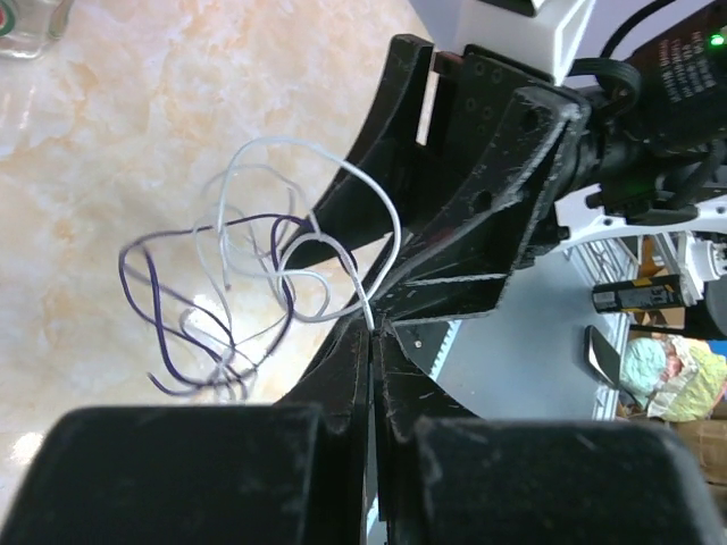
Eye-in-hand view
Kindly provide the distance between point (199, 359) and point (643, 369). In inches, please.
103.9 in
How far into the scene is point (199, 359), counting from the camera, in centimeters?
33.4 cm
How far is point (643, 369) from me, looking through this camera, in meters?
2.374 m
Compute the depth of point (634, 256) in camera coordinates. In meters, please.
1.022 m
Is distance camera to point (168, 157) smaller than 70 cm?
yes
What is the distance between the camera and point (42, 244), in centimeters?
27.7 cm
